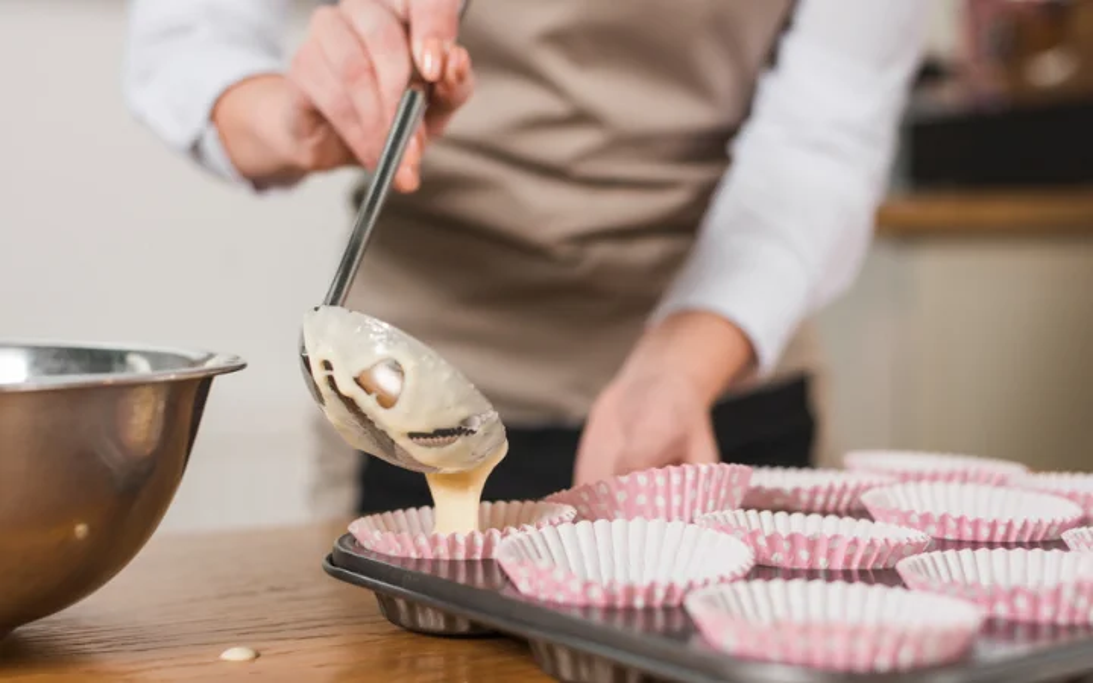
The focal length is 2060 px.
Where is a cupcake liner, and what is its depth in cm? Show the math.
Location: (834, 626)
Edges: (688, 610), (976, 632)
Size in the image = √((976 - 688)² + (632 - 610)²) = 289 px
Physical size ≈ 7.2 cm
Depth = focal length · physical size / size in the image = 2060 · 7.2 / 289 = 51.3 cm
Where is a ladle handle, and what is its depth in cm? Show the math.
Location: (378, 190)
Edges: (331, 305), (419, 85)
Size in the image = √((419 - 331)² + (305 - 85)²) = 237 px
Physical size ≈ 7.7 cm
Depth = focal length · physical size / size in the image = 2060 · 7.7 / 237 = 66.9 cm
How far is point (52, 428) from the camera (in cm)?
55.3
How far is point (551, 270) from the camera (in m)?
0.936
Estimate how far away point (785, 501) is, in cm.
69.8
